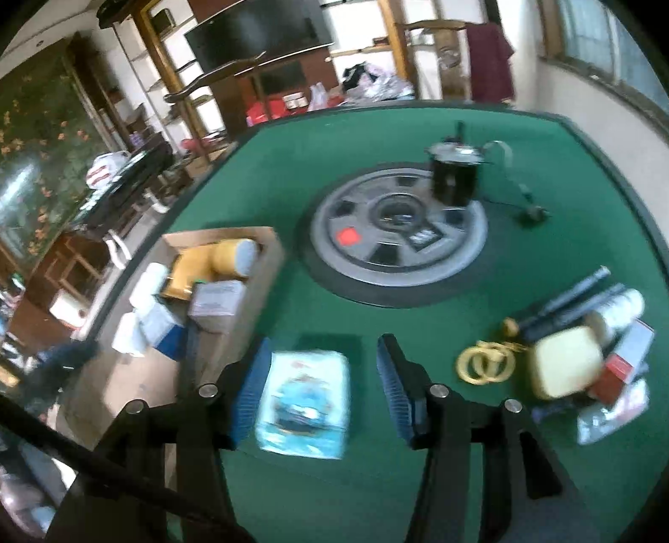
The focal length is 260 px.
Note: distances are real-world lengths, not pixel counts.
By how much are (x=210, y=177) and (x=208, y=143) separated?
210.3 centimetres

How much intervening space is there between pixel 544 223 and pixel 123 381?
0.51 meters

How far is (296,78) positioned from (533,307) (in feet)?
7.44

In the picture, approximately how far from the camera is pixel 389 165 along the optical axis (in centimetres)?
33.8

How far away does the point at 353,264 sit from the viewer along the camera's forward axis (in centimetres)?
24.2

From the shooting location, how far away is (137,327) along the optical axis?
0.23 meters

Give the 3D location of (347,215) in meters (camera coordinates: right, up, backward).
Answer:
(0.015, 0.062, -0.288)

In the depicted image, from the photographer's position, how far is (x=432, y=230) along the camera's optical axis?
0.803 feet

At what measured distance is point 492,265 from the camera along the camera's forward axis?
20.4cm

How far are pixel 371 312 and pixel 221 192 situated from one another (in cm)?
36.0

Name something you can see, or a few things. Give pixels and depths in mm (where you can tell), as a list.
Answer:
- cream case (565, 366)
- red box (617, 370)
- pale blue packet (303, 400): 156 mm
- round grey disc (399, 235): 250 mm
- black cylinder (454, 176): 235 mm

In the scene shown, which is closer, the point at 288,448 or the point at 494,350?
the point at 288,448

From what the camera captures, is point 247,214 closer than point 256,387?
No

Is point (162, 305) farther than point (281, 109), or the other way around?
point (281, 109)

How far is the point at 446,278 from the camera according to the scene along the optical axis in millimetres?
208

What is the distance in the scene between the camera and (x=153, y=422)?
58 millimetres

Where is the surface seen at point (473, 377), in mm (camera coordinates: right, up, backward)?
(98, -73, -154)

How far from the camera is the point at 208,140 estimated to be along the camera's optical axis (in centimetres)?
210.9
